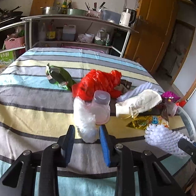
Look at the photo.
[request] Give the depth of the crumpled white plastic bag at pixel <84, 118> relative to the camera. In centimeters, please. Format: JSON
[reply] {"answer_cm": 12.4}
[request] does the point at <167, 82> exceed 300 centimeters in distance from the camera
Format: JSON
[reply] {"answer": false}
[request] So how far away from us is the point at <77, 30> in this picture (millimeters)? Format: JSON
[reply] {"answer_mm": 1041}
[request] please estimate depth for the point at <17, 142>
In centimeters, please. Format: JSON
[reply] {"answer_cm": 8.3}
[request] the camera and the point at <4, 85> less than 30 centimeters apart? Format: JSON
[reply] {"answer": true}
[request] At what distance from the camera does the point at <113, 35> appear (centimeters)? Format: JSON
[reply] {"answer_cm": 118.0}
